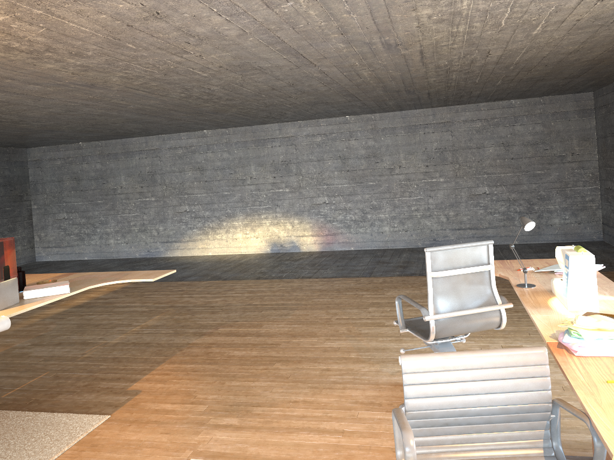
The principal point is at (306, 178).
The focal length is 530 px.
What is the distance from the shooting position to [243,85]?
5.91 m

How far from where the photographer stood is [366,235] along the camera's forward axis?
33.5 feet

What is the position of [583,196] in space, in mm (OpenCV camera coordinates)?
(4833, 307, 9264)

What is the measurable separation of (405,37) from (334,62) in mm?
945

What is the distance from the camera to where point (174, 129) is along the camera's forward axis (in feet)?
33.4

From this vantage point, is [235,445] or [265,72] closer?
[235,445]

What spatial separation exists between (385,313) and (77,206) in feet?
28.7

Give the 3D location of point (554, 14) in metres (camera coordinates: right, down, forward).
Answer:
(1.82, -1.21, 3.88)

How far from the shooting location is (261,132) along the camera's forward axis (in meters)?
10.7

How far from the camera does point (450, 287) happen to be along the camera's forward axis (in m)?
3.06

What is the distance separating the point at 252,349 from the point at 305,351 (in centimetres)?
49

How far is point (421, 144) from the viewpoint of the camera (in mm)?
9916

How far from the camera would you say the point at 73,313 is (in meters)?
6.39

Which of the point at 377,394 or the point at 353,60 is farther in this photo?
the point at 353,60

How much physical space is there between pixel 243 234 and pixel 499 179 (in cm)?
508

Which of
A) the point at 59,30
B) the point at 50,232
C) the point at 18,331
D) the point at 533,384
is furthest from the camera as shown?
the point at 50,232

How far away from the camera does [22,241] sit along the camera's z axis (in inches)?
463

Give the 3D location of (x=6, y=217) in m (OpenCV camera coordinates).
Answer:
(-6.46, 0.84, 11.39)

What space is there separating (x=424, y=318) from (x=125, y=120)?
21.5 ft

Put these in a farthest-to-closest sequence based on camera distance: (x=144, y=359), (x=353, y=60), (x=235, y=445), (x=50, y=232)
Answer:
(x=50, y=232), (x=353, y=60), (x=144, y=359), (x=235, y=445)

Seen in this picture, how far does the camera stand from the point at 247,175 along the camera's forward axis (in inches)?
425

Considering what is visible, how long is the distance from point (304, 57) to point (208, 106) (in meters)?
3.04

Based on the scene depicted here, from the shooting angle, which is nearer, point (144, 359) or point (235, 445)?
point (235, 445)
